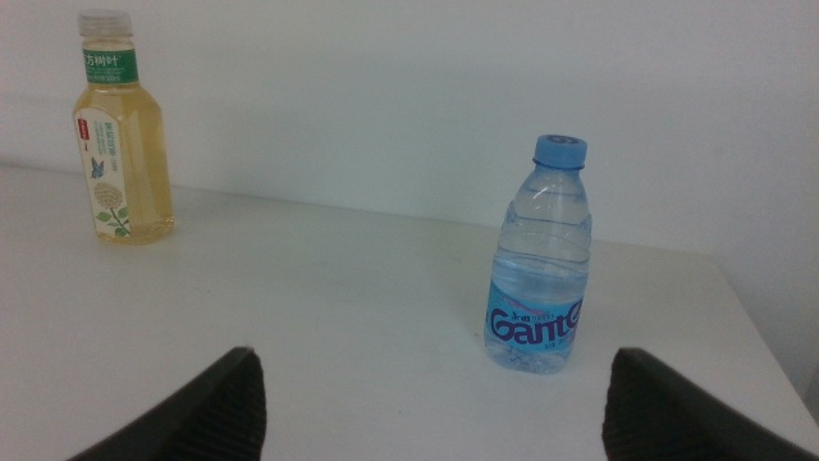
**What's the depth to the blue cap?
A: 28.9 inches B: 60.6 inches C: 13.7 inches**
C: 13.7 inches

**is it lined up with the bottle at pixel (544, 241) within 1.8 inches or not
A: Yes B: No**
B: No

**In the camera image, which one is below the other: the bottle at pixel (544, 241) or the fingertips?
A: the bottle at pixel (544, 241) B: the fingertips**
B: the fingertips

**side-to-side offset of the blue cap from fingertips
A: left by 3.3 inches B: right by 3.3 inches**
B: right by 3.3 inches

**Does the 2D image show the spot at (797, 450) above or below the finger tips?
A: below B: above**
A: below

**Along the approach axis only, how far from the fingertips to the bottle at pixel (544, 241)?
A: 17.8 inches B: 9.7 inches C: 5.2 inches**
B: 9.7 inches

